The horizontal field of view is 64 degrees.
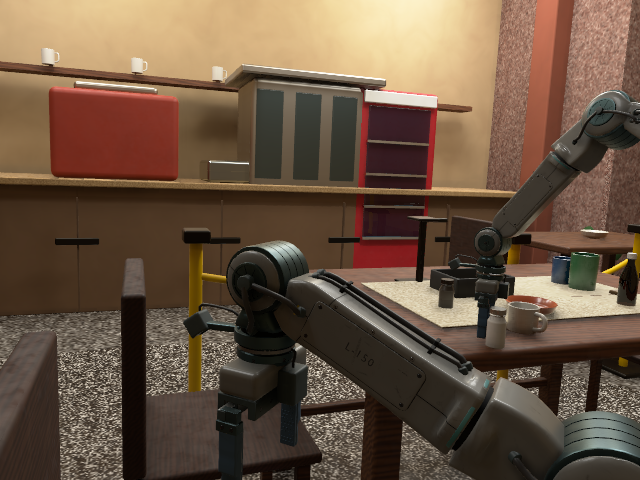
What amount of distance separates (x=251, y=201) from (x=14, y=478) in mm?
3699

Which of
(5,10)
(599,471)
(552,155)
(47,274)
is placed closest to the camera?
(599,471)

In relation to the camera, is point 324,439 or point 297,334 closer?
point 297,334

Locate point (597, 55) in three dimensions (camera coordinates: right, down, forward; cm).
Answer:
(255.8, -170.1, 476.3)

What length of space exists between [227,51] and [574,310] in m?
4.428

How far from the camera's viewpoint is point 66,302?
3835mm

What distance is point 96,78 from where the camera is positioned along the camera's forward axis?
4551 millimetres

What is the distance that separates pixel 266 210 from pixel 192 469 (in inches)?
124.15

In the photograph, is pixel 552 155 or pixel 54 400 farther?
pixel 552 155

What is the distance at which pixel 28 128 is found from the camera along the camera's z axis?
4.593 metres

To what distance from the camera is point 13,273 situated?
3691 mm

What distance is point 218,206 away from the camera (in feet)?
13.471

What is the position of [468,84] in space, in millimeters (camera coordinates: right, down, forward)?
(1726, -1807, 6005)

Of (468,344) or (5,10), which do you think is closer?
(468,344)

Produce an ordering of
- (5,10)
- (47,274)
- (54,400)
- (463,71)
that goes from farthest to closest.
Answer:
(463,71) → (5,10) → (47,274) → (54,400)

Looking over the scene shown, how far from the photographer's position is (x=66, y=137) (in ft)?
12.218

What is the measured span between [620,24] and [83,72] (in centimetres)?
468.0

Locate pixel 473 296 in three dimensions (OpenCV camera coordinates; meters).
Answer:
(0.477, 0.176, 1.606)

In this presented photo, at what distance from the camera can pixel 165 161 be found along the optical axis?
3972 mm

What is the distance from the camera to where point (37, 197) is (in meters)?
3.673

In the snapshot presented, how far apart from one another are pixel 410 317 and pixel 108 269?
122.50 inches

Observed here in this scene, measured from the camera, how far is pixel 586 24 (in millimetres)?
4878

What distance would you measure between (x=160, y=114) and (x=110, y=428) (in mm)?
2458
